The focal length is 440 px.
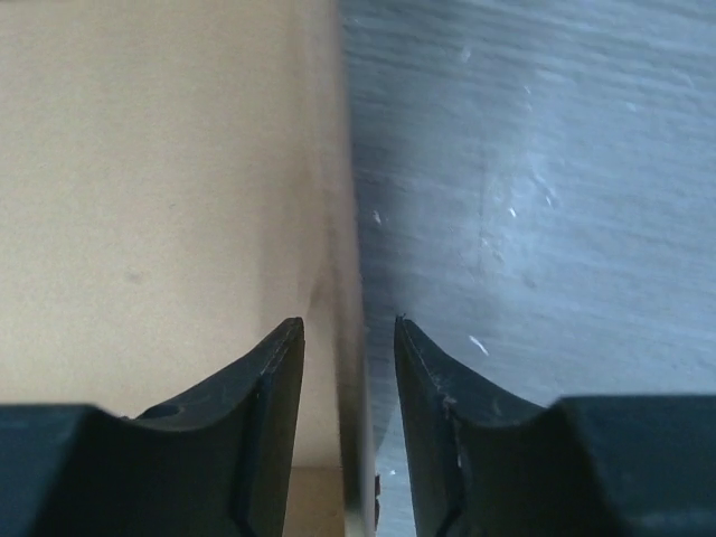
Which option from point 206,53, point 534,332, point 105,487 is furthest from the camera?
point 534,332

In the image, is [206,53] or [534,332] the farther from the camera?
[534,332]

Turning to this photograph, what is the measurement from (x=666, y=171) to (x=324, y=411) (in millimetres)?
146

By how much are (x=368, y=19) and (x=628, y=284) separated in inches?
4.82

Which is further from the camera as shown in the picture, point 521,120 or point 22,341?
point 22,341

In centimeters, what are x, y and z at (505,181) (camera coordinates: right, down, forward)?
(4.9, -3.0, 14.1)

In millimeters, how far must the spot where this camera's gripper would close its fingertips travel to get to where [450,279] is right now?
40

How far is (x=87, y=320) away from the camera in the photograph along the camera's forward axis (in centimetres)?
16.8

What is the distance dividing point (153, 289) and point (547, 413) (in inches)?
5.97

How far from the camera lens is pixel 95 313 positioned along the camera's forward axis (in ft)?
0.547

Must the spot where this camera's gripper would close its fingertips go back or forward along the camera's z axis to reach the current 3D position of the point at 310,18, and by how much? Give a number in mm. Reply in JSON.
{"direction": "back", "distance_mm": 22}

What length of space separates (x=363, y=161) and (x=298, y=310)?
0.190 ft

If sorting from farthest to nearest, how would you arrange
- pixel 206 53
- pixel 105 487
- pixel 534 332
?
pixel 534 332, pixel 206 53, pixel 105 487

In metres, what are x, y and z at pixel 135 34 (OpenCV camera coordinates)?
(-0.065, -0.072, 0.131)

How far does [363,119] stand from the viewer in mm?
137

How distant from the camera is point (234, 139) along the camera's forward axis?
141 millimetres

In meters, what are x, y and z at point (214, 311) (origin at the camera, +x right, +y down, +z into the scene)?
(-0.051, 0.014, 0.163)

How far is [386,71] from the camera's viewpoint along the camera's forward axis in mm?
131

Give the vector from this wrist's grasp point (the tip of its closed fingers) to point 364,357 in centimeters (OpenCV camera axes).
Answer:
(0.7, 1.4, 1.7)

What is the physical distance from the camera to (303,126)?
0.455 ft

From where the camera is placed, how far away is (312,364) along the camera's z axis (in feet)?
0.552

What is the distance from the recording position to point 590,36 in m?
0.125

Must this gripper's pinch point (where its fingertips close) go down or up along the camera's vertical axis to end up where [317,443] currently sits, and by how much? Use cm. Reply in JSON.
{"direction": "down", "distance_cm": 5.2}

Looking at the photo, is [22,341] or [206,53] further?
[22,341]

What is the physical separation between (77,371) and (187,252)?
7.5 centimetres

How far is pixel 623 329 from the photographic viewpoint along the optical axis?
6.21 inches

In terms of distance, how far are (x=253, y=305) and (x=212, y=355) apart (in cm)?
2.8
